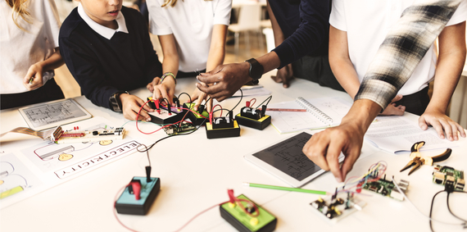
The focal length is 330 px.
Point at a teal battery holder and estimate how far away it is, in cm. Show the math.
Position in the image: (144, 195)
Endpoints: (118, 212), (160, 179)
Size in the image = √((160 − 118)² + (212 − 179)²) = 53 px
Actual size ≈ 9.2 cm
Depth = focal length × actual size / size in the image = 330 × 9.2 / 53 = 57.3 cm
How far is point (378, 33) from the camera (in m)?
0.945
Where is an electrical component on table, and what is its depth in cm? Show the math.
Position in the image: (90, 135)
Endpoints: (52, 138), (125, 132)
Size in the image = √((125 − 52)² + (138 − 132)²) = 73 px
Actual size ≈ 17.9 cm
Depth = focal length × actual size / size in the image = 330 × 17.9 / 73 = 80.9 cm
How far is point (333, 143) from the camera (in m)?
0.598
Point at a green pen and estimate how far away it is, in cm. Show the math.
Position in the image: (285, 188)
Endpoints: (243, 184), (327, 193)
Size in the image = √((327 − 243)² + (193 − 184)²) = 84 px
Actual size ≈ 15.4 cm
Depth = focal length × actual size / size in the image = 330 × 15.4 / 84 = 60.5 cm
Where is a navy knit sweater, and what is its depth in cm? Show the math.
Position in the image: (108, 56)
Endpoints: (60, 47), (161, 67)
Size in the image = √((161 − 60)² + (67 − 47)²) = 103 px
Actual size ≈ 34.2 cm
Depth = focal length × actual size / size in the image = 330 × 34.2 / 103 = 109.6 cm
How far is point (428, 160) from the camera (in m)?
0.664
